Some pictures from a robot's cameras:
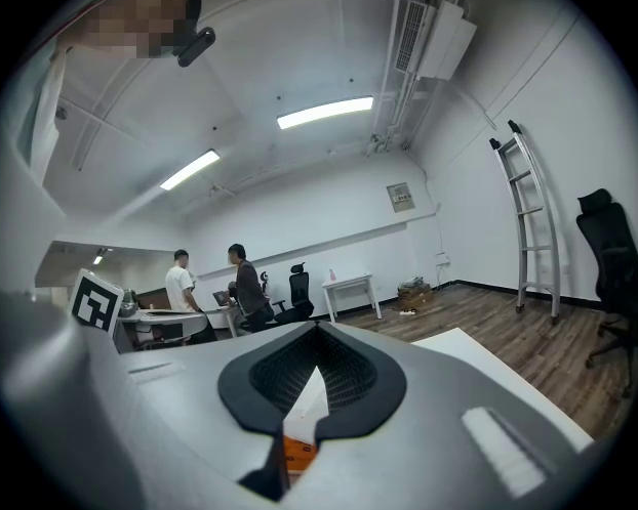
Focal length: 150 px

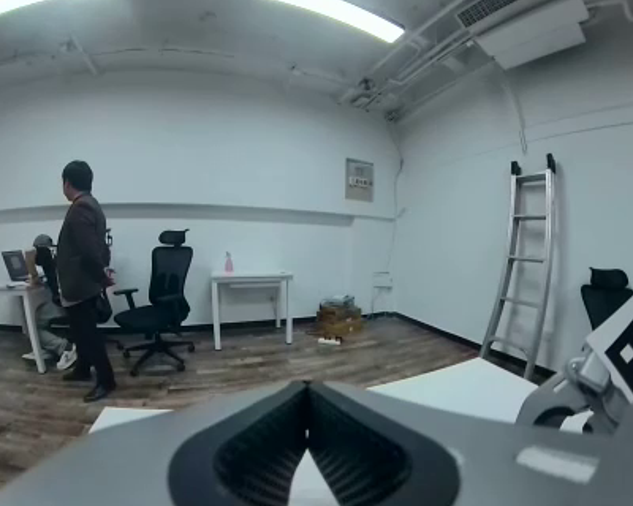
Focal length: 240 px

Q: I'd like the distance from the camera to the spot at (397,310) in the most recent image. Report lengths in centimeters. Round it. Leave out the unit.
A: 291
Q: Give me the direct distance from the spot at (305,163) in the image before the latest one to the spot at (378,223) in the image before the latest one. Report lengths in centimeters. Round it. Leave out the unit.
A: 163
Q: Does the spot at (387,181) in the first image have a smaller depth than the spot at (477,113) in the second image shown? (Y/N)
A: N
